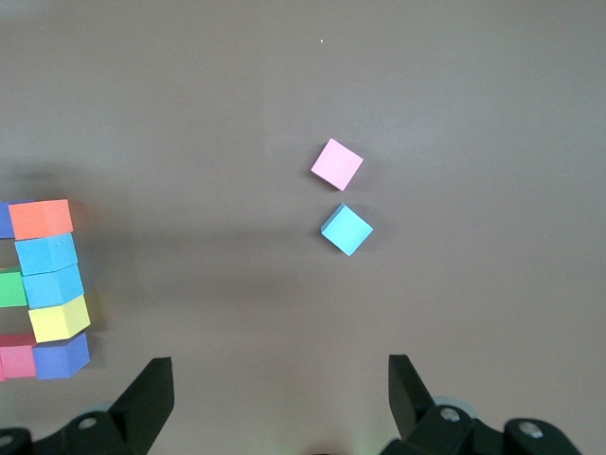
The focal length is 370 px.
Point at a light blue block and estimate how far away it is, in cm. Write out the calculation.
Pixel: (53, 288)
Opposite edges: (50, 272), (57, 304)
Span in pixels = sqrt((57 - 50)^2 + (304 - 272)^2) = 33 px
Physical span: about 5.7 cm
Distance = focal length * physical span / span in pixels = 370 * 5.7 / 33 = 63.9 cm
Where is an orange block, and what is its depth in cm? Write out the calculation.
Pixel: (43, 218)
Opposite edges: (38, 202), (43, 236)
Span in pixels = sqrt((43 - 38)^2 + (236 - 202)^2) = 34 px
Physical span: about 5.6 cm
Distance = focal length * physical span / span in pixels = 370 * 5.6 / 34 = 60.9 cm
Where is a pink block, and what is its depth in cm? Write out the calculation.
Pixel: (337, 163)
Opposite edges: (320, 154), (353, 174)
Span in pixels = sqrt((353 - 320)^2 + (174 - 154)^2) = 39 px
Physical span: about 6.2 cm
Distance = focal length * physical span / span in pixels = 370 * 6.2 / 39 = 58.8 cm
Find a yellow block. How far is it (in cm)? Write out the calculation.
Pixel: (53, 322)
Opposite edges: (56, 306), (65, 338)
Span in pixels = sqrt((65 - 56)^2 + (338 - 306)^2) = 33 px
Physical span: about 5.9 cm
Distance = focal length * physical span / span in pixels = 370 * 5.9 / 33 = 66.2 cm
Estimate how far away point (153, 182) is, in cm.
65.0
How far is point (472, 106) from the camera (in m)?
0.61
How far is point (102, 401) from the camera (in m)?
0.72
